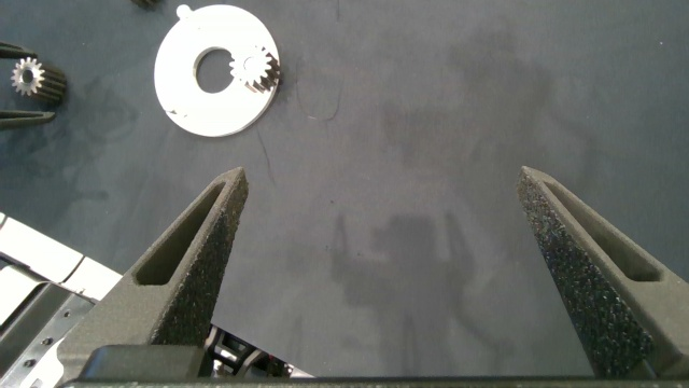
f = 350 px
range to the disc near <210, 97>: 14 in
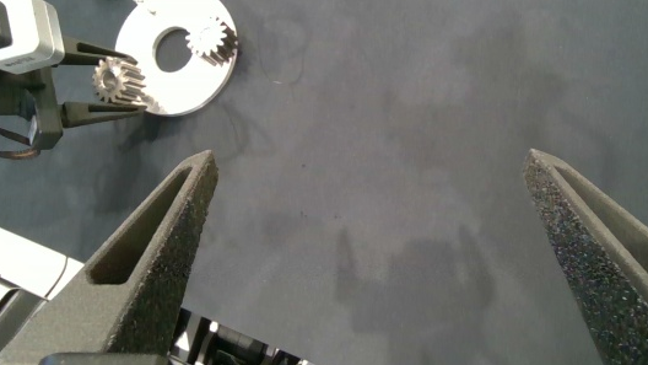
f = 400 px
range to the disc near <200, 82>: 16 in
